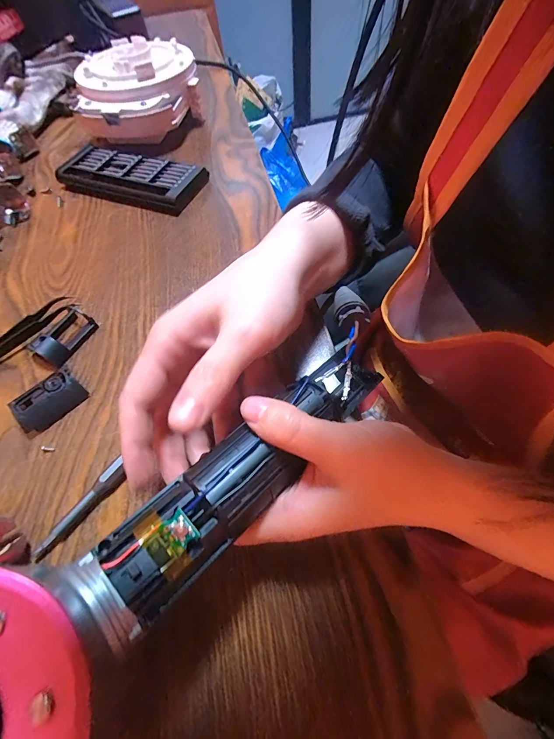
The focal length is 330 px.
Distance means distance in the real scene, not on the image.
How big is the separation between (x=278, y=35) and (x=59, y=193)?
4.976ft

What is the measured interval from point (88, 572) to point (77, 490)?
101mm

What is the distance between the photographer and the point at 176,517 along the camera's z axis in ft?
0.410

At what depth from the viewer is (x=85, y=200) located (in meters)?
0.356

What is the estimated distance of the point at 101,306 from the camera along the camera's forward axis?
10.91 inches

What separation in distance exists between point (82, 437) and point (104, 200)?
0.269 m

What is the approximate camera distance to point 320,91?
63.46 inches

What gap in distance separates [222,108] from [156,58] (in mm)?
95

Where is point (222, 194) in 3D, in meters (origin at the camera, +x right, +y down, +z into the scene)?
(-0.057, -0.181, 0.346)

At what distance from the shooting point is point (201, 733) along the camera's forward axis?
0.146 m

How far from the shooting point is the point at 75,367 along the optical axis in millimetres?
249

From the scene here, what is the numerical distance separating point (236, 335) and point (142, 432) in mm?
63

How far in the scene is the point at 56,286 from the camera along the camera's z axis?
0.294m

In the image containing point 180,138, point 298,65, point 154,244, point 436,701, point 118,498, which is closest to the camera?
point 436,701

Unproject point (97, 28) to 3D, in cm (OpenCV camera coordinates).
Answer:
(-28.1, -53.3, 52.1)

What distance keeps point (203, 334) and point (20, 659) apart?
0.396ft

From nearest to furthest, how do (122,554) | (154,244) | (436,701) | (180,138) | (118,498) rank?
(122,554)
(436,701)
(118,498)
(154,244)
(180,138)

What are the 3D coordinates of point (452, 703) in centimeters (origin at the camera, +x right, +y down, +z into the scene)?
(7.6, 14.4, 14.4)

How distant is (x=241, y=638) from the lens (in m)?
0.161

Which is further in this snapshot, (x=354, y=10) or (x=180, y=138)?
(x=354, y=10)

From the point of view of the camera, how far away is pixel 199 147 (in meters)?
0.398

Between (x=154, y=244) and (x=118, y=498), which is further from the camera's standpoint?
(x=154, y=244)

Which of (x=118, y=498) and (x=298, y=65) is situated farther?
(x=298, y=65)
